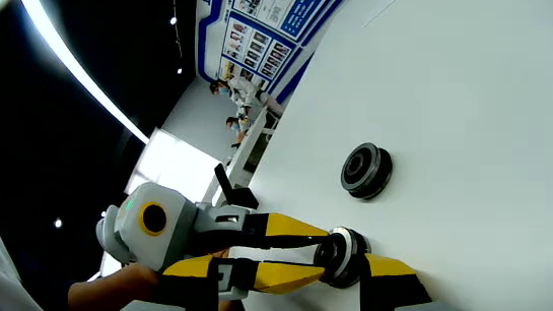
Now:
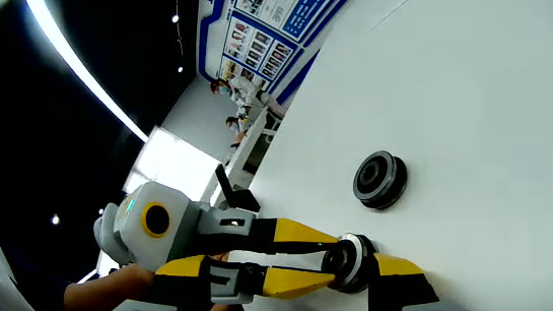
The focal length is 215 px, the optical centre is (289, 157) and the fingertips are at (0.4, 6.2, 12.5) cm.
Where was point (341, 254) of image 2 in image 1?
[331, 248]
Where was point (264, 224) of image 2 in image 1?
[256, 219]
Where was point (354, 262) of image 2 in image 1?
[344, 255]
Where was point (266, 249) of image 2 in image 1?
[261, 244]
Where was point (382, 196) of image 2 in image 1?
[366, 186]
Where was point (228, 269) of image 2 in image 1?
[224, 265]
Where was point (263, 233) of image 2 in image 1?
[255, 227]
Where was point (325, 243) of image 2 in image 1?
[315, 236]
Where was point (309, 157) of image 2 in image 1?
[304, 152]
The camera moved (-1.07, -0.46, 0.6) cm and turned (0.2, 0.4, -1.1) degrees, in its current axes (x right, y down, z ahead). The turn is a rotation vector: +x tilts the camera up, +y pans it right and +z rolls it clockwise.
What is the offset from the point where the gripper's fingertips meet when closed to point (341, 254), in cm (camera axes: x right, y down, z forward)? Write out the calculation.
Match in image 1: (331, 248)
Lens distortion: too large to triangulate
Depth ≈ 13.0 cm
Right of the camera ≈ 3.5 cm
Down from the camera ≈ 6.4 cm
Offset = (right, down, depth) - fingertips = (3.5, 6.4, 13.0) - (0.4, 6.2, 12.5) = (3.1, 0.2, 0.5) cm
If I closed now, would that point be between the fingertips? maybe
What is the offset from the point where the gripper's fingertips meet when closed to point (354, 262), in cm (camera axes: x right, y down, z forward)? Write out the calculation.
Match in image 1: (344, 255)
Lens distortion: too large to triangulate
Depth ≈ 11.9 cm
Right of the camera ≈ 4.1 cm
Down from the camera ≈ 6.6 cm
Offset = (right, down, depth) - fingertips = (4.1, 6.6, 11.9) - (0.4, 6.2, 12.5) = (3.7, 0.4, -0.6) cm
If I closed now, would that point be between the fingertips? maybe
